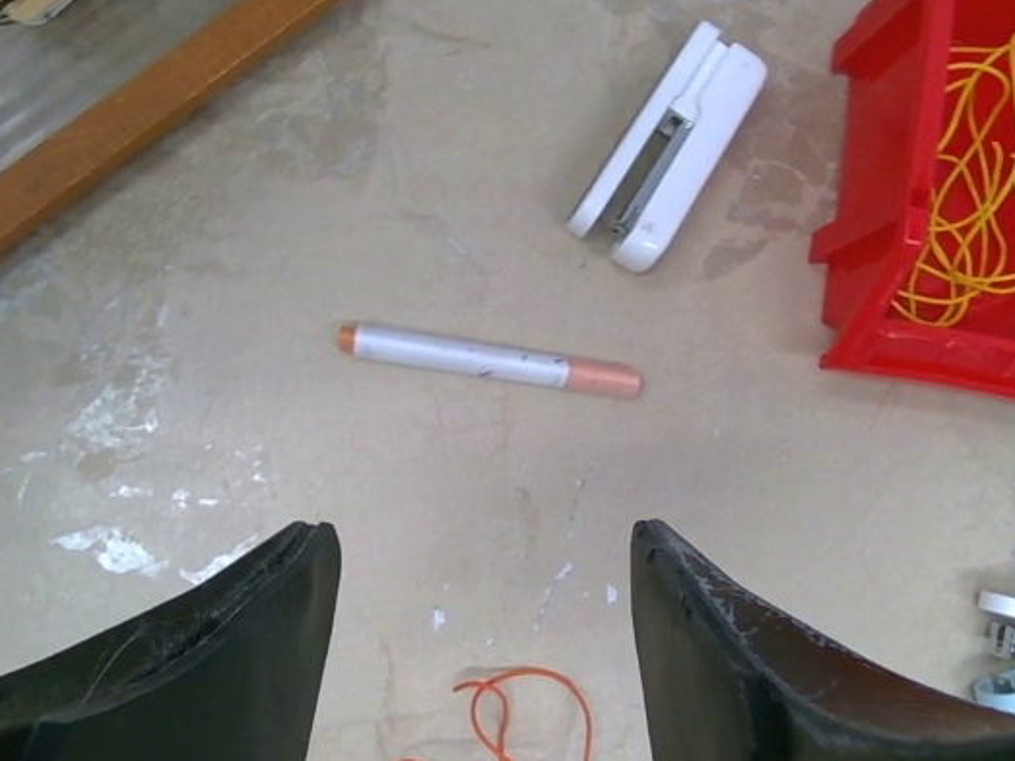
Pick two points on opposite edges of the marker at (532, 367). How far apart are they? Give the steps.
Actual span ≈ 12.3 cm
Endpoints: (338, 337), (641, 384)
Span in the image = √((641 - 338)² + (384 - 337)²) = 307 px
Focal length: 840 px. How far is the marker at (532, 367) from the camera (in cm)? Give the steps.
Distance = focal length · actual span / span in the image = 840 · 12.3 / 307 = 33.7 cm
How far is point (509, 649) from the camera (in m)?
0.34
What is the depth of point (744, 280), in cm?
36.4
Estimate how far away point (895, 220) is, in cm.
29.8
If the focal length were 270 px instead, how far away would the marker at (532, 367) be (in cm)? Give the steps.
Distance = focal length · actual span / span in the image = 270 · 12.3 / 307 = 10.8 cm
